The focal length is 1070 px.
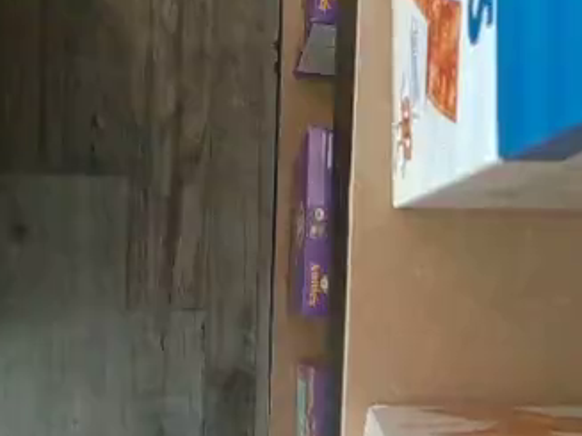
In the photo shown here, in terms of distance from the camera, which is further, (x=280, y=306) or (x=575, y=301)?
(x=280, y=306)

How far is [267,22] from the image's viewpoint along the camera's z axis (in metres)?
1.079

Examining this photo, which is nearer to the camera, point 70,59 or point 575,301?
point 575,301

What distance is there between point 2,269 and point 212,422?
9.55 inches

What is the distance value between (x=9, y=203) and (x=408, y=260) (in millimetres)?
781

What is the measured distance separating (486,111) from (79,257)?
88.0 centimetres

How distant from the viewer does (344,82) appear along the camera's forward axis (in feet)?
1.195

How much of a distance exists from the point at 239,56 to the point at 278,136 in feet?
0.371

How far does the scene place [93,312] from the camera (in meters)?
1.046

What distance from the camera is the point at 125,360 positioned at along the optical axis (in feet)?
3.427

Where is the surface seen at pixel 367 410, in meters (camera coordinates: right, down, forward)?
(0.023, 0.058, 0.323)

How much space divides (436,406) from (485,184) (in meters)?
0.103

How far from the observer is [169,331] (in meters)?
1.050

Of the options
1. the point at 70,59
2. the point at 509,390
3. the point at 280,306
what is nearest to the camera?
the point at 509,390

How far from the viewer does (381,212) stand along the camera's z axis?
1.077 ft

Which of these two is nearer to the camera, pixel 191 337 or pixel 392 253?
pixel 392 253

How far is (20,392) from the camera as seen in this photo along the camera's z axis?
103.6 centimetres

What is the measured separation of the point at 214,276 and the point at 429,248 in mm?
740

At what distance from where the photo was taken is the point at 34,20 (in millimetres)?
1065

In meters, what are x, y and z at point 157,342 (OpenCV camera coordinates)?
(-0.127, 0.120, 1.048)

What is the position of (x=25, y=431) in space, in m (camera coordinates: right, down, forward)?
(-0.245, 0.199, 1.033)

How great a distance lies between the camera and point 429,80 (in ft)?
0.865

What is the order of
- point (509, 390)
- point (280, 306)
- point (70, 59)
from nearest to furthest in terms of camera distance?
point (509, 390) → point (280, 306) → point (70, 59)
